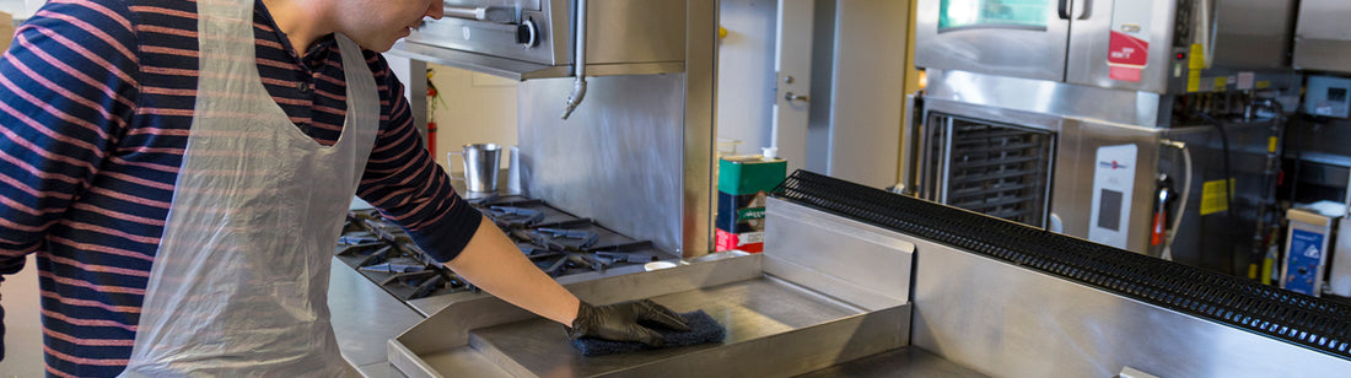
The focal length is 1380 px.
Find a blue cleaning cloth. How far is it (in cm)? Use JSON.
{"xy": [672, 336], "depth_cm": 201.0}
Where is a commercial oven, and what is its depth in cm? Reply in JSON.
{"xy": [1092, 163], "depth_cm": 363.4}
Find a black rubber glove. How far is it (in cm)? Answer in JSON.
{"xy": [624, 322], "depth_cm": 199.6}
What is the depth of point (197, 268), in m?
1.620
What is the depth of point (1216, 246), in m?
3.765
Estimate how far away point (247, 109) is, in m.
1.615
